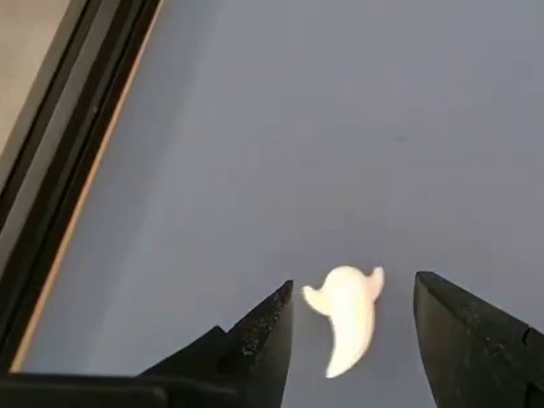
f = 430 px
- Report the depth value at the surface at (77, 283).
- About 15.5 cm from the camera.
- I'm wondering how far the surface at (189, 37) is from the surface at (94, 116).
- ~4.7 cm
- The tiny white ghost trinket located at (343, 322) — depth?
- Roughly 12.4 cm.
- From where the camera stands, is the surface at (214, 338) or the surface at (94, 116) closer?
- It's the surface at (214, 338).
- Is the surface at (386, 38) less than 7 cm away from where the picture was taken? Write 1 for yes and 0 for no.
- 0
